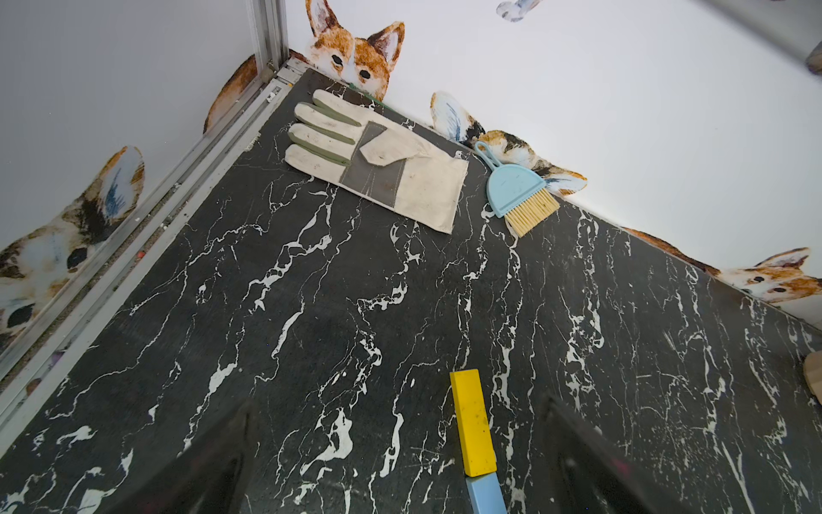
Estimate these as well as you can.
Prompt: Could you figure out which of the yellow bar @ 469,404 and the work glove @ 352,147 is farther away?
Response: It's the work glove.

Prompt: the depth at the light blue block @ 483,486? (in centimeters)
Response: Maybe 27.7 centimeters.

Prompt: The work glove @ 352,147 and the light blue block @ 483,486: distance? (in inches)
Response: They're about 15.7 inches apart.

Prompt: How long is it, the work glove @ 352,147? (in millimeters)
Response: Around 242 millimeters, longest side.

